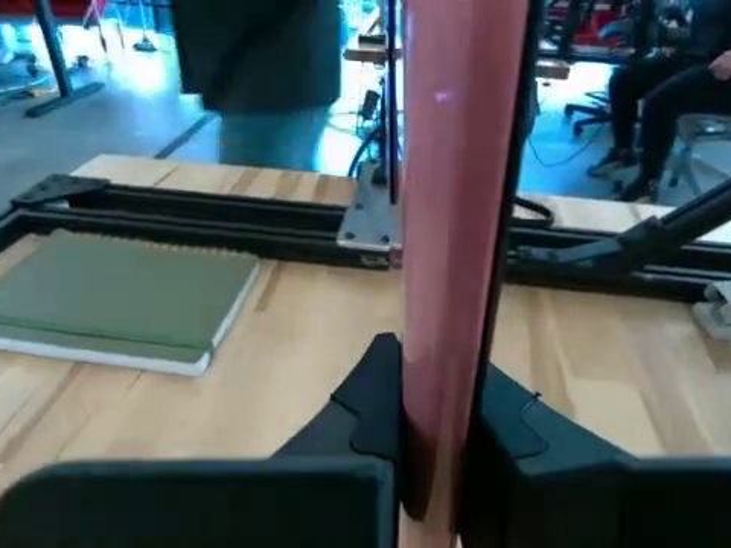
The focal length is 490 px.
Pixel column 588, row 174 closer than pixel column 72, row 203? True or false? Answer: false
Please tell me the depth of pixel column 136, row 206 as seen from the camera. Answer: 47.9 cm
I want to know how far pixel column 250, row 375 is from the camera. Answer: 32.2 cm
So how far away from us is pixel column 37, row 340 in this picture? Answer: 33.0 cm
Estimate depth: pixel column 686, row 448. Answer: 28.3 cm
